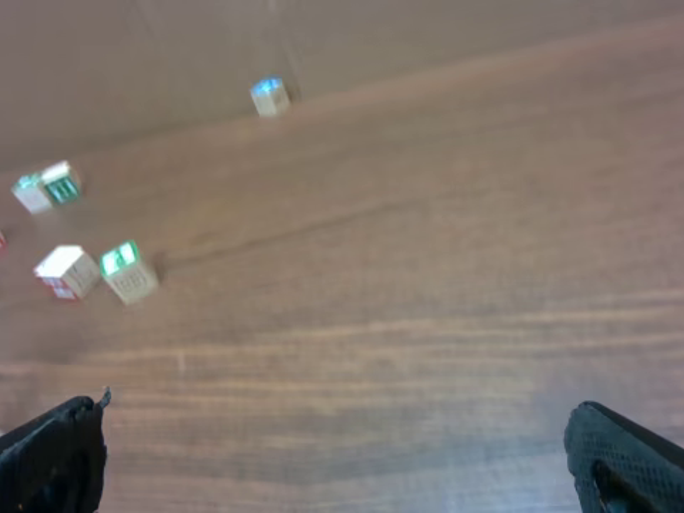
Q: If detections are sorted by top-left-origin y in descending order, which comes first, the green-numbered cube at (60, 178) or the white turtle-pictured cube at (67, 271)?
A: The white turtle-pictured cube
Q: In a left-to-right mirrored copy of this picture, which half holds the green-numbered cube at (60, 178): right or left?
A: Right
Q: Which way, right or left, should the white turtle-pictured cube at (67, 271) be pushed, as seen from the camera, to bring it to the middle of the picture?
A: Right
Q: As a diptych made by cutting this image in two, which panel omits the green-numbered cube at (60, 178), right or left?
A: Right
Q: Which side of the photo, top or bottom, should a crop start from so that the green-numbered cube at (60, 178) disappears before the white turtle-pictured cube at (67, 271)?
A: Top
